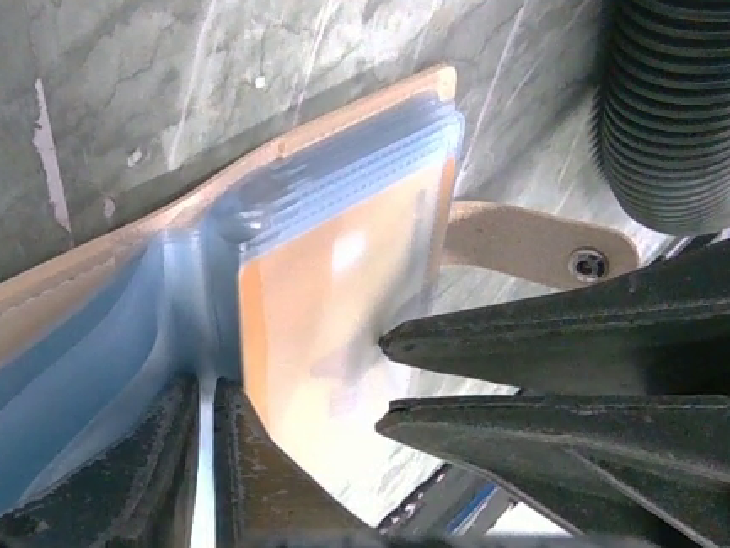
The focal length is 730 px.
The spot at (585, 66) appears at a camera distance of 24.6 centimeters.
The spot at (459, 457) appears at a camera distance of 16.8 centimeters.
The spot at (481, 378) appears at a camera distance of 17.5 centimeters.
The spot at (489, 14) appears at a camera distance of 18.4 centimeters.
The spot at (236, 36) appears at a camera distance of 12.2 centimeters.
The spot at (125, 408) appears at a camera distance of 12.2 centimeters.
